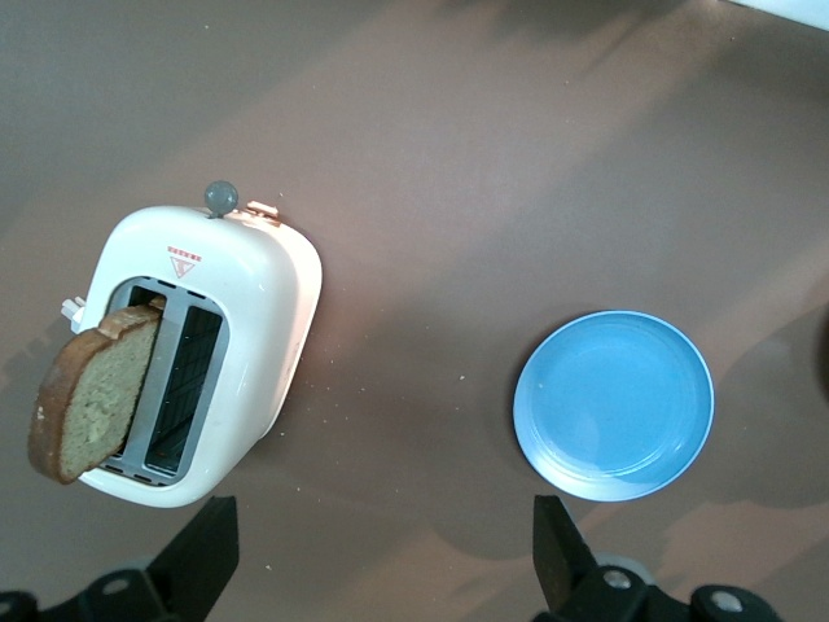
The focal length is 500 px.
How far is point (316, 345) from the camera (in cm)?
52.1
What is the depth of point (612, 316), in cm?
49.5
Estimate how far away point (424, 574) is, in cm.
56.0
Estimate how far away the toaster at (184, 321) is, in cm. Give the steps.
True size ≈ 24.2 cm
Edge pixels: (120, 496), (233, 189)
Size in the image = sqrt((233 - 120)^2 + (496 - 189)^2) = 327 px
Depth = focal length * true size / size in the image = 500 * 24.2 / 327 = 37.0 cm
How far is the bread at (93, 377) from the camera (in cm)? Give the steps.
True size ≈ 10.8 cm
Edge pixels: (62, 482), (113, 313)
Size in the image = sqrt((113 - 62)^2 + (482 - 313)^2) = 177 px
Depth = focal length * true size / size in the image = 500 * 10.8 / 177 = 30.5 cm
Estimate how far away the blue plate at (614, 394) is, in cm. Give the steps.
True size ≈ 19.9 cm
Edge pixels: (514, 406), (713, 406)
Size in the image = 713 - 514 = 199 px
Depth = focal length * true size / size in the image = 500 * 19.9 / 199 = 50.0 cm
